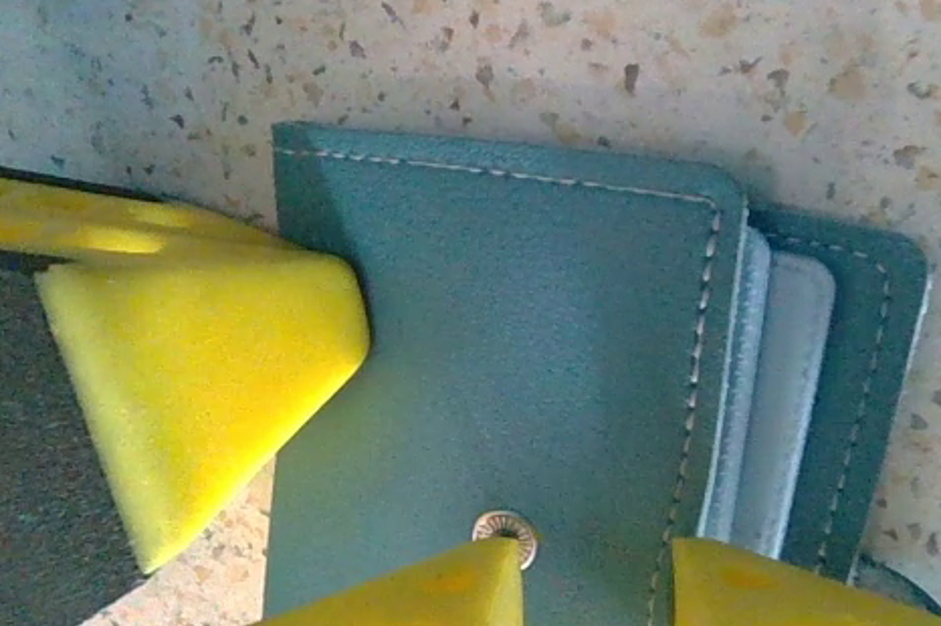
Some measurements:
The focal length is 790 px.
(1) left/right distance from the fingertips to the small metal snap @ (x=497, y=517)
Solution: left: 13 millimeters
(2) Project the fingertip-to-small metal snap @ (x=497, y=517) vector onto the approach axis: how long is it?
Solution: 15 millimeters
